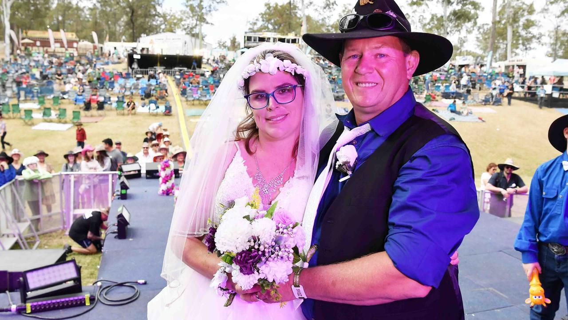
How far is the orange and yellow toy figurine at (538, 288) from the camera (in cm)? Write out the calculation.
Endpoints: (534, 269), (549, 304)
Physical size ≈ 29.2 cm
Apparent size = sqrt((549 - 534)^2 + (304 - 269)^2) = 38 px
Focal length ≈ 410 px
Depth = focal length * physical size / apparent size = 410 * 29.2 / 38 = 315.1 cm
